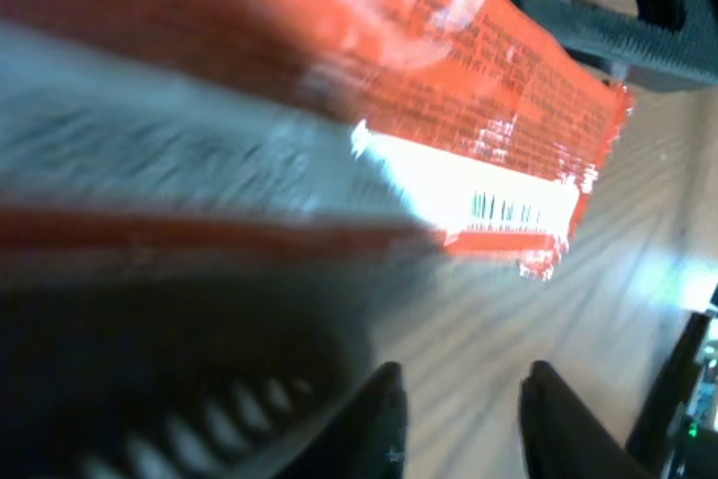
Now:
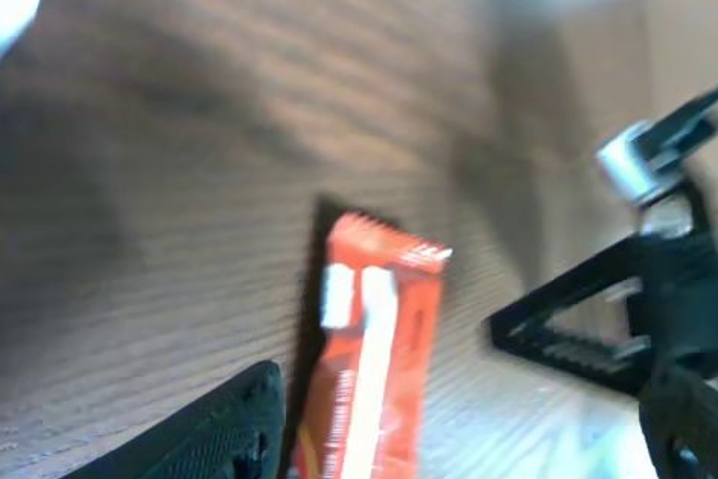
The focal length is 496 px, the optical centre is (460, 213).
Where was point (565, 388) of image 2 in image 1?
[678, 167]
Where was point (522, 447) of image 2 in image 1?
[638, 213]
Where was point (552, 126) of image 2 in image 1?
out of view
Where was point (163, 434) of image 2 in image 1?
on the gripper
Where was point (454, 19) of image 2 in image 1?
out of view
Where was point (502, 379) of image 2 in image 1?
[640, 124]
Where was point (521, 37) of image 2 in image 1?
out of view
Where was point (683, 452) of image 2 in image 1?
on the gripper
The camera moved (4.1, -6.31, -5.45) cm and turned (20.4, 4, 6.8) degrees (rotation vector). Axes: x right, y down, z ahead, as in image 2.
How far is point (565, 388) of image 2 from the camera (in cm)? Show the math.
In image 1: (678, 167)
Lens distortion: small
With the camera's turn undone = (678, 167) rotated by (-20.4, -4, -6.8) degrees = (646, 321)
Shift in x = 646 - 565 = 81 px
Pixels from centre = 646 - 460 = 186 px
Depth = (focal length * move right - pixels from centre * move ahead) / shift = (496 * 4.1 - 186 * (-5.45)) / 81 = (2033.6 - (-1013.7)) / 81 = 3047.3 / 81 = 37.6 cm
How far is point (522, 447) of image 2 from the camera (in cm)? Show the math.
In image 1: (638, 213)
Lens distortion: small
With the camera's turn undone = (638, 213) rotated by (-20.4, -4, -6.8) degrees = (618, 374)
Shift in x = 618 - 522 = 96 px
Pixels from centre = 618 - 460 = 158 px
Depth = (focal length * move right - pixels from centre * move ahead) / shift = (496 * 4.1 - 158 * (-5.45)) / 96 = (2033.6 - (-861.1)) / 96 = 2894.7 / 96 = 30.2 cm
